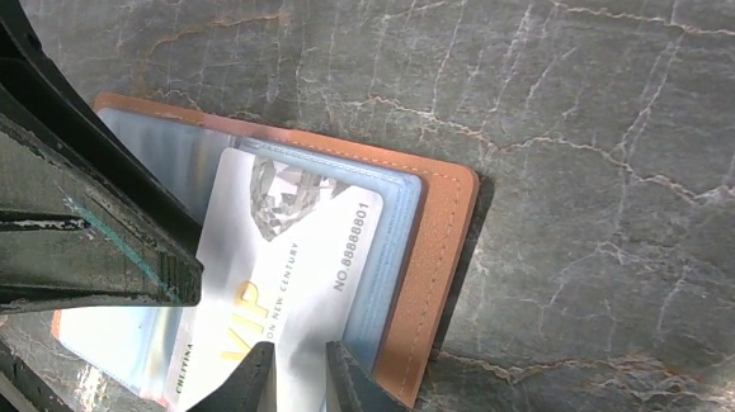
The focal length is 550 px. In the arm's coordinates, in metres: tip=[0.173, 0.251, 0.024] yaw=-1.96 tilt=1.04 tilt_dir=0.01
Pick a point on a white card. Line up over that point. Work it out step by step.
White card: at (291, 261)
Going straight down, the gripper lands at: (314, 351)
Offset right in the picture ≈ -0.006 m
Offset up in the picture ≈ 0.026 m
Picture right, in the arm's axes = (cos(yaw), sin(yaw)) = (cos(-1.96), sin(-1.96)) = (-0.379, -0.925)
Picture up, in the arm's axes = (-sin(yaw), cos(yaw)) = (0.925, -0.379)
Move = offset right * picture right + offset up * picture up = -0.006 * (-0.379, -0.925) + 0.026 * (0.925, -0.379) = (0.026, -0.004) m
New position = tip + move = (0.173, 0.251) + (0.026, -0.004) = (0.199, 0.247) m
Distance to move = sqrt(0.026^2 + (-0.004)^2) = 0.026 m
Lined up before the move (within 0.02 m)? 0.026 >= 0.02, so no
